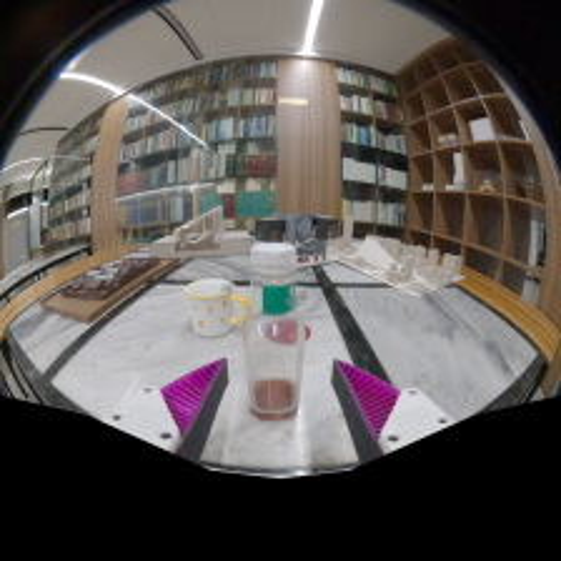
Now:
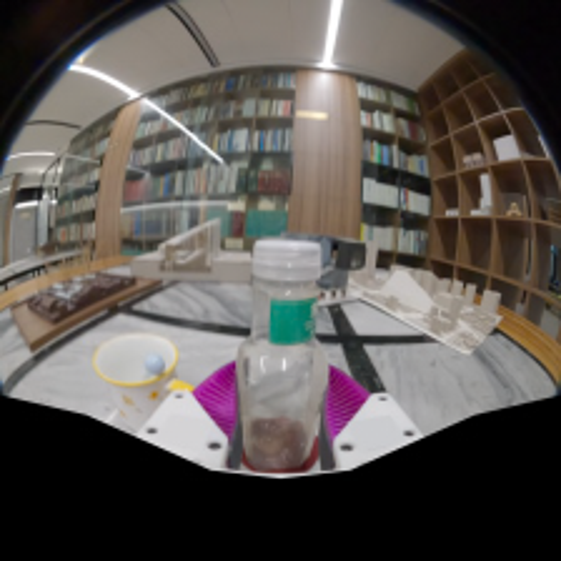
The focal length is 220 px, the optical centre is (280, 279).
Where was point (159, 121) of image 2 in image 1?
[146, 115]
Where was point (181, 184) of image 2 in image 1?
[173, 172]
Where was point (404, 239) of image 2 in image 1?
[383, 211]
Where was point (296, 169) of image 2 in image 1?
[280, 152]
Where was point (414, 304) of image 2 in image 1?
[379, 263]
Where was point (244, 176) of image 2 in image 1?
[232, 161]
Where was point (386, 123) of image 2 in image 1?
[364, 106]
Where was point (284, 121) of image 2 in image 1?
[267, 108]
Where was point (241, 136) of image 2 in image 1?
[227, 124]
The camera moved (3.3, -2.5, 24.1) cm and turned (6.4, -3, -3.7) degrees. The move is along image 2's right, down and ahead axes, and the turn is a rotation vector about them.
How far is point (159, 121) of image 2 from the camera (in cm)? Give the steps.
Same point in image 1: (146, 115)
Lens distortion: too large to triangulate
Depth by eye ≈ 200.3 cm
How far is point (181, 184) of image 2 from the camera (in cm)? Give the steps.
Same point in image 1: (173, 172)
Lens distortion: too large to triangulate
Depth by eye ≈ 220.0 cm
